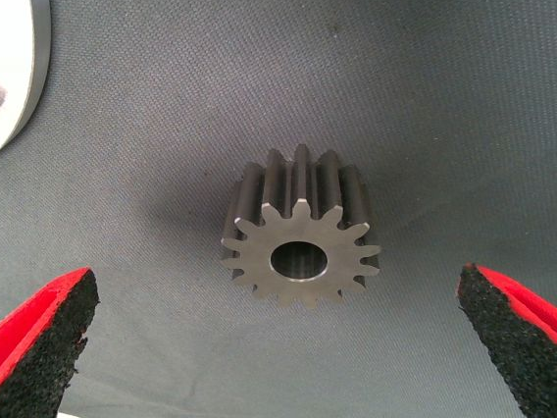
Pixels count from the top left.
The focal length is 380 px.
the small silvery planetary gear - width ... 4 cm
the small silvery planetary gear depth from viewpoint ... 9 cm
